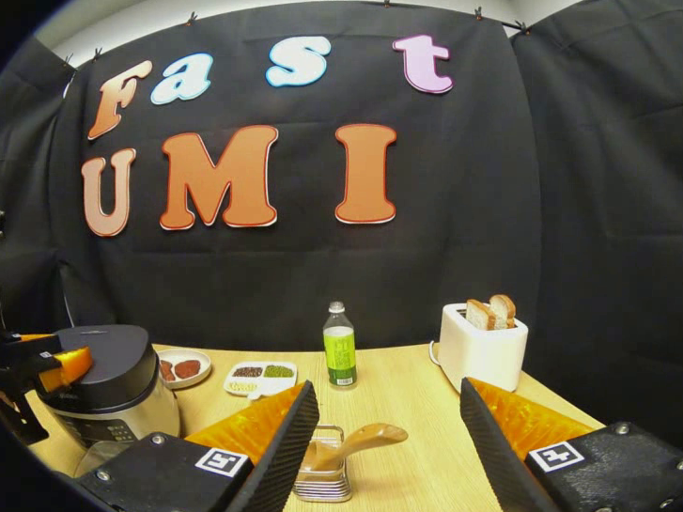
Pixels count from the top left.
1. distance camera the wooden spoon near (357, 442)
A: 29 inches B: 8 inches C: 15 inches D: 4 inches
B: 8 inches
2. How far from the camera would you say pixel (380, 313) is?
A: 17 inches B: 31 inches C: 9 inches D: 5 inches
B: 31 inches
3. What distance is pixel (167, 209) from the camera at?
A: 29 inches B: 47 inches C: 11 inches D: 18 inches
A: 29 inches
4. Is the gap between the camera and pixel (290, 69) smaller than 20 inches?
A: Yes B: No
B: No
